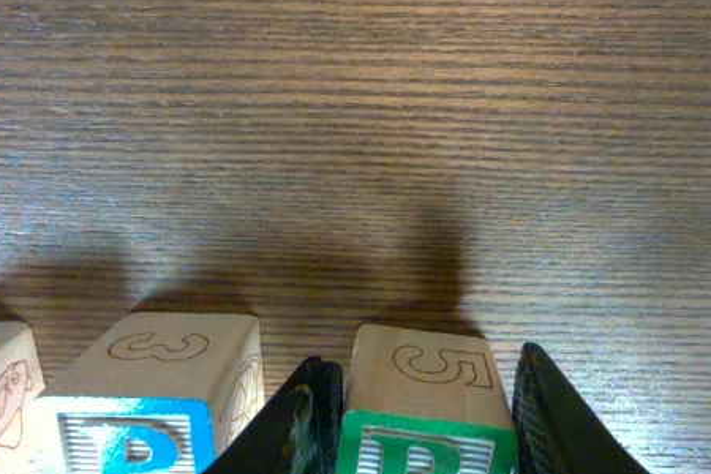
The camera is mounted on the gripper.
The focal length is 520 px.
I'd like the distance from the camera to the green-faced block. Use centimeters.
8
